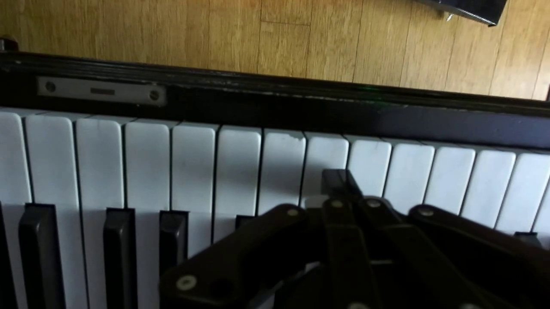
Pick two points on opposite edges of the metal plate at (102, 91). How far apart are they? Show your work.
Physical size ≈ 6.8 cm
Opposite edges: (37, 85), (165, 96)
Size in pixels = √((165 − 37)² + (96 − 85)²) = 128 px
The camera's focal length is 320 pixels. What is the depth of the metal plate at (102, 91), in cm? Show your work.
Depth = focal length × physical size / size in pixels = 320 × 6.8 / 128 = 17.0 cm
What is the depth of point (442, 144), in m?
0.173
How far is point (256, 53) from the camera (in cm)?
85.3
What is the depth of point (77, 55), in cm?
84.0
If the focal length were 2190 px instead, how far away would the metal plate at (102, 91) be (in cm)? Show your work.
Depth = focal length × physical size / size in pixels = 2190 × 6.8 / 128 = 116.3 cm
